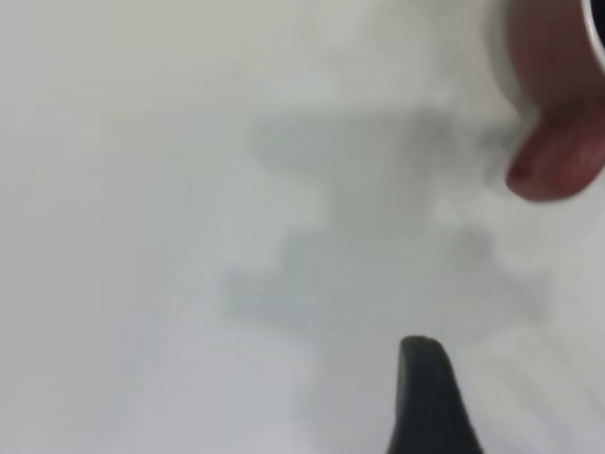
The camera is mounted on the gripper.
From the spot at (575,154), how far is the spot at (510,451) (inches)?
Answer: 6.9
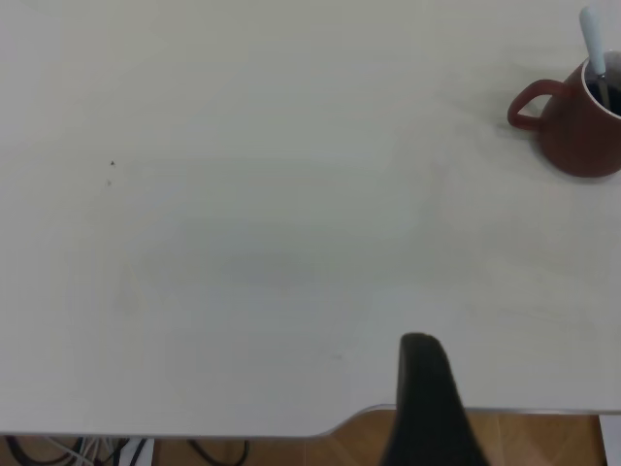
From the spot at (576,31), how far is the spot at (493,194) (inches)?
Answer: 9.5
